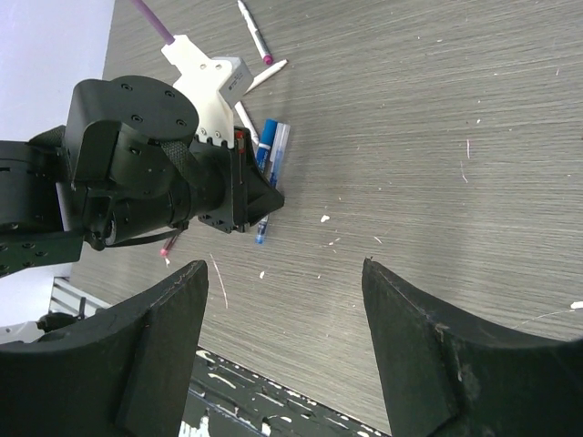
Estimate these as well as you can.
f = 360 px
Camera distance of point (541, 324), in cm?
Point (541, 324) sits about 26.7 cm away.

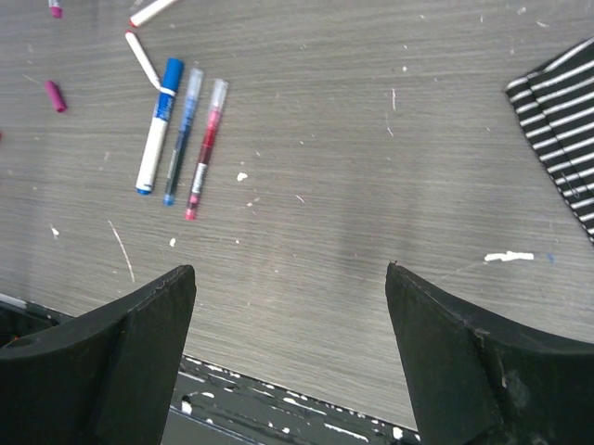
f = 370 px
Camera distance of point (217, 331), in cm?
Point (217, 331) sits about 36.5 cm away.

